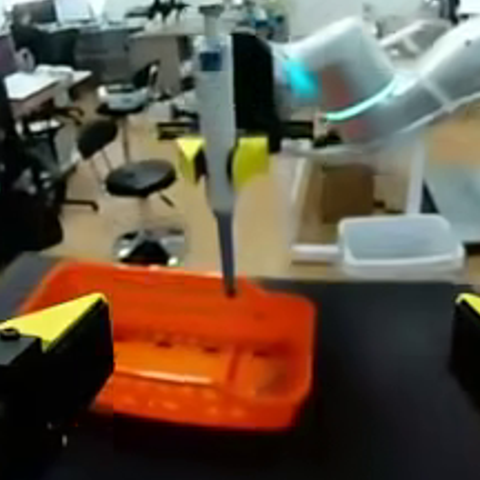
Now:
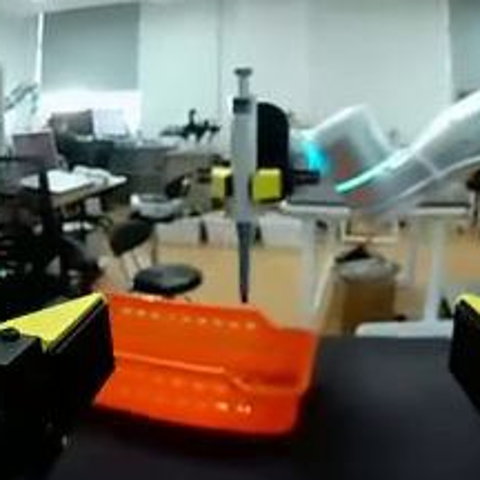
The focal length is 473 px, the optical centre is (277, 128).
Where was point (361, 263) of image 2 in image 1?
[339, 147]
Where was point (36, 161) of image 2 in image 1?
out of view
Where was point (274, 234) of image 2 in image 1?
hidden
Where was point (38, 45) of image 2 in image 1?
out of view
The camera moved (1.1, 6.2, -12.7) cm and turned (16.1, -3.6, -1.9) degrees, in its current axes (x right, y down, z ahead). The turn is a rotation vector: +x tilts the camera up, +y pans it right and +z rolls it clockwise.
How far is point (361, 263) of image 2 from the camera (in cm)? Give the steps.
In image 1: (339, 147)
Lens distortion: too large to triangulate
Depth ≈ 235.0 cm
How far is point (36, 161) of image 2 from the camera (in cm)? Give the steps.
In image 1: out of view, so can't triangulate
Depth ≈ 162.5 cm
